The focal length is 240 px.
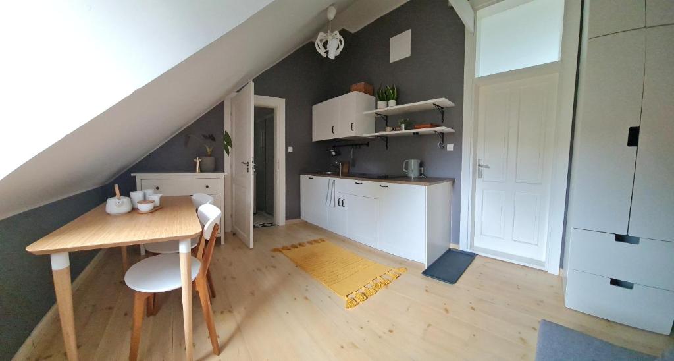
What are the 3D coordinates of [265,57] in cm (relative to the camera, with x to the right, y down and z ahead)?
(-77, -132, 253)

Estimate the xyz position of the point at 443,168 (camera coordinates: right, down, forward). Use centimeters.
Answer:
(128, -14, 282)

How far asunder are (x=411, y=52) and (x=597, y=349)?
3.16 metres

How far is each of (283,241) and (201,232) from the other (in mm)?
1886

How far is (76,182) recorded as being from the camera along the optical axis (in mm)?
1731

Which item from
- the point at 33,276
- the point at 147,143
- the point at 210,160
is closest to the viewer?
the point at 33,276

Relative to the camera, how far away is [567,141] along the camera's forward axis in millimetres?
2105

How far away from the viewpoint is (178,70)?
1.04 meters

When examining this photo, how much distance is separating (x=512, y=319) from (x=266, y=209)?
4.09m

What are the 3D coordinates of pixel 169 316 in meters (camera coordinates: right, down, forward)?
(-1.12, 0.91, 1.58)

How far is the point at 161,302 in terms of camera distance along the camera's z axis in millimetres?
1729

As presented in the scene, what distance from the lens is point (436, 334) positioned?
1.44 meters

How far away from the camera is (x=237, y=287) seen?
1955 millimetres

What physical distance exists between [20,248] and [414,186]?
8.84 ft

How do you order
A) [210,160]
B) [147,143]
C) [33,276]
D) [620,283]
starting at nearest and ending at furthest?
[33,276] → [620,283] → [147,143] → [210,160]

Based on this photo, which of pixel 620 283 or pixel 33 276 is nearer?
pixel 33 276

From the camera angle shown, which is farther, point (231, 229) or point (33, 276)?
point (231, 229)

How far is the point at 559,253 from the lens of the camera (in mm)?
2178

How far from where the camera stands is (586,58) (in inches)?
62.8

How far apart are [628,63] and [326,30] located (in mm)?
3571

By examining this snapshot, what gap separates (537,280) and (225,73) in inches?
124

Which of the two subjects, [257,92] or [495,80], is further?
[257,92]

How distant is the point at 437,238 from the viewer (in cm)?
247
